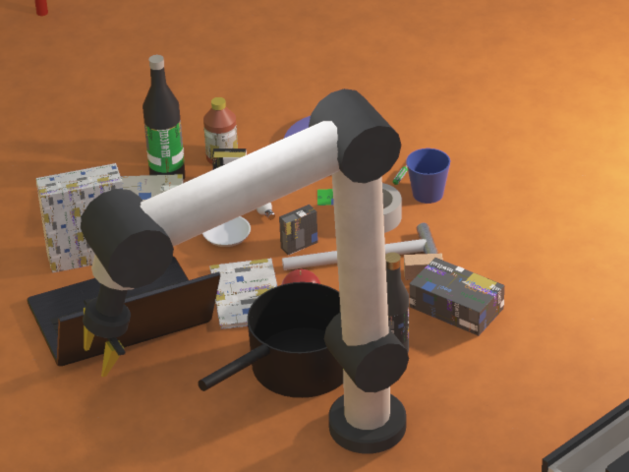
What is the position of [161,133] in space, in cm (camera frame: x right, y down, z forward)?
(-31.6, -21.3, 402.2)

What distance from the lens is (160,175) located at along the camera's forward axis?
4087 mm

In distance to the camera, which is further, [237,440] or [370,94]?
[370,94]

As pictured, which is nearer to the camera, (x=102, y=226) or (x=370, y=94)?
(x=102, y=226)

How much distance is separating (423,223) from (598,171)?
1.401 ft

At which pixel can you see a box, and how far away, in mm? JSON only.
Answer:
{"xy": [68, 209], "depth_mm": 3817}

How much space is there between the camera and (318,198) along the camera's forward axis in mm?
4066

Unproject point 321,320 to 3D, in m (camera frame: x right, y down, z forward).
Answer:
(0.014, 0.161, 3.726)

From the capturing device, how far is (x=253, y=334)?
3.570 m

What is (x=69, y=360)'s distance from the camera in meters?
3.677

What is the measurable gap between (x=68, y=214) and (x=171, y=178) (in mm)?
323

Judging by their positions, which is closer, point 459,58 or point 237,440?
point 237,440

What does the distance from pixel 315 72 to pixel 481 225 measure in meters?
0.663

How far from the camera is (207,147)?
13.607 feet

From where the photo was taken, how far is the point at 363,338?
3.344 meters

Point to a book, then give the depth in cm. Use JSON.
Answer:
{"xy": [241, 289], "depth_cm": 382.9}

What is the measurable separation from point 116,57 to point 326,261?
0.912 m

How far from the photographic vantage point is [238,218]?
13.090 ft

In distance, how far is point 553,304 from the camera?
378.5cm
